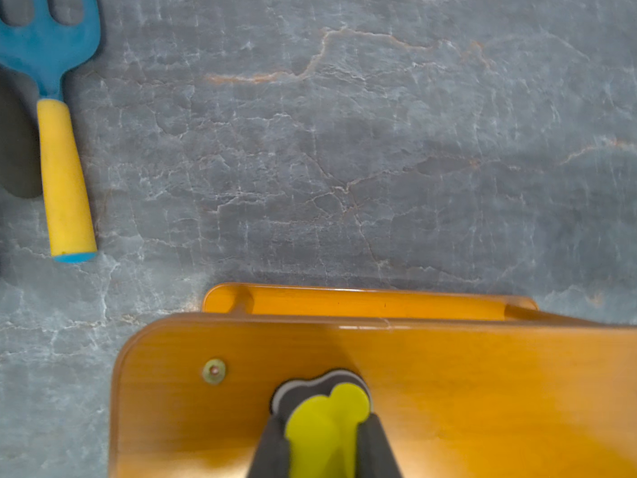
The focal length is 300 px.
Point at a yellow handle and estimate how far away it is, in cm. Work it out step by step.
Pixel: (65, 196)
Edge pixels: (53, 99), (75, 262)
Apparent size = sqrt((75 - 53)**2 + (262 - 99)**2) = 164 px
True size ~ 10.3 cm
Distance = focal length * true size / apparent size = 300 * 10.3 / 164 = 18.8 cm
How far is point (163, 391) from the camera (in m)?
0.096
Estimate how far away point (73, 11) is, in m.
0.218
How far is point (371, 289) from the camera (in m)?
0.257
